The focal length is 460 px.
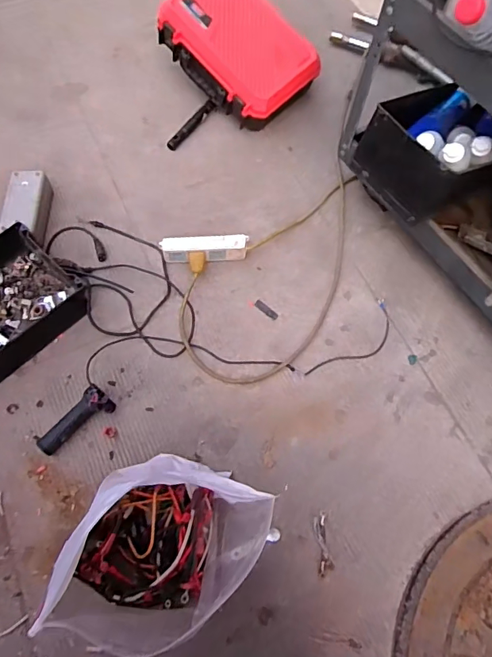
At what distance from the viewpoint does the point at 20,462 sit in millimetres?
798

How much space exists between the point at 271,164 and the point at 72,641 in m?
1.007

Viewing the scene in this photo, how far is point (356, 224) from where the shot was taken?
1015 millimetres

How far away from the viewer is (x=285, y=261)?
97.0 cm

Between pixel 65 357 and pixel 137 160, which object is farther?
pixel 137 160

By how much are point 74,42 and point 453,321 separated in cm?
122.2

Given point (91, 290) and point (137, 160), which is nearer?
point (91, 290)

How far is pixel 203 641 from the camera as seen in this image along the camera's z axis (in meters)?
0.700

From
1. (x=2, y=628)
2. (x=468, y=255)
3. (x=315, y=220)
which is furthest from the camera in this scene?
(x=315, y=220)

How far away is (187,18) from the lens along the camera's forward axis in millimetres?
1036

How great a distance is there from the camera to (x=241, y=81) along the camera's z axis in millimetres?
1056

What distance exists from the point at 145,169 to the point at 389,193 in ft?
1.898

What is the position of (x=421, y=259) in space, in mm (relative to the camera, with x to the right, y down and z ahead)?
(377, -148, 984)

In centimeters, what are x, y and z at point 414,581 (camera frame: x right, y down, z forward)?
(26.9, 40.5, 73.3)

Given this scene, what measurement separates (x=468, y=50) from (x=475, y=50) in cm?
1.0

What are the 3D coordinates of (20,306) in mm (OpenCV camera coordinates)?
(-443, -42, 897)

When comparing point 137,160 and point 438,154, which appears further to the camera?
point 137,160

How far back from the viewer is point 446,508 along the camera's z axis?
77.6 cm

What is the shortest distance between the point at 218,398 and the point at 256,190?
504 millimetres

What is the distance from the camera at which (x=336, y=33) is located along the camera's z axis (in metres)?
1.253

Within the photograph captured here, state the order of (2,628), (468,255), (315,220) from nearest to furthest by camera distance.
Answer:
(2,628), (468,255), (315,220)

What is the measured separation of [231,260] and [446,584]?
693 millimetres

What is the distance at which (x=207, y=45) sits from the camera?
1.048 metres
